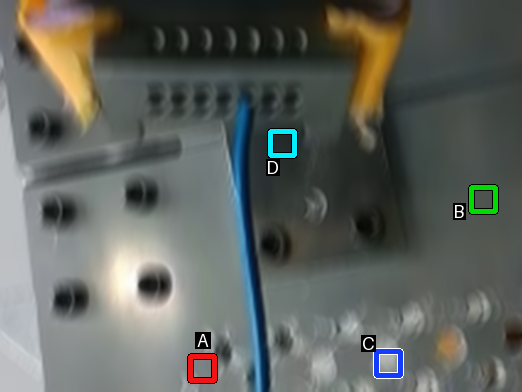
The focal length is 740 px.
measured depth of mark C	23.0 centimetres.
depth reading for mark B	23.3 centimetres.
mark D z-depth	23.9 centimetres.
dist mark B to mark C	5.9 centimetres.
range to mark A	23.9 centimetres.
